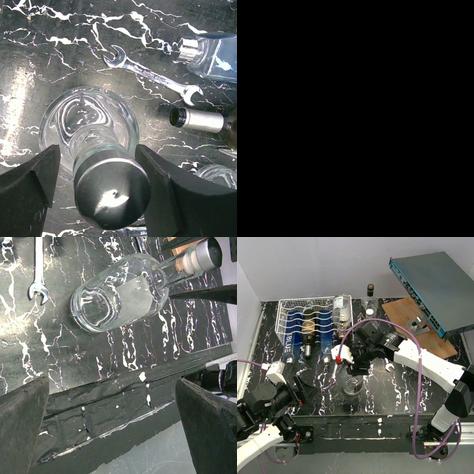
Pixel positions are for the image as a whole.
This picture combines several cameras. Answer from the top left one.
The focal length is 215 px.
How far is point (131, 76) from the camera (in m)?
0.326
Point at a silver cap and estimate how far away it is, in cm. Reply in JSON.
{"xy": [112, 190], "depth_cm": 8.6}
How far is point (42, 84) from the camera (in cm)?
30.9
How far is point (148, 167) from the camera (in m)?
0.111
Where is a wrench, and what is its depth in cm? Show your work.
Location: (152, 76)
Endpoints: (114, 56), (192, 95)
Apparent size = sqrt((192 - 114)^2 + (95 - 56)^2) = 87 px
Actual size ≈ 14.0 cm
Depth = focal length * actual size / apparent size = 215 * 14.0 / 87 = 34.6 cm
